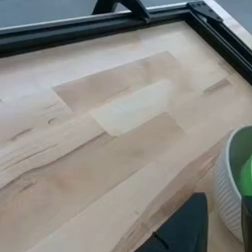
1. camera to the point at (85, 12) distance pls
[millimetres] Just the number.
2081
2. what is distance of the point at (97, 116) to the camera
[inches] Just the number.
15.1
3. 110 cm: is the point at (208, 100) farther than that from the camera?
No
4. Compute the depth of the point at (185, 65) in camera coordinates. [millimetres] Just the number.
529
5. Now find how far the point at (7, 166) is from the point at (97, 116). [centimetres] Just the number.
11.3
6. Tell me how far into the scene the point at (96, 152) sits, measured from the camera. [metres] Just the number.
0.350
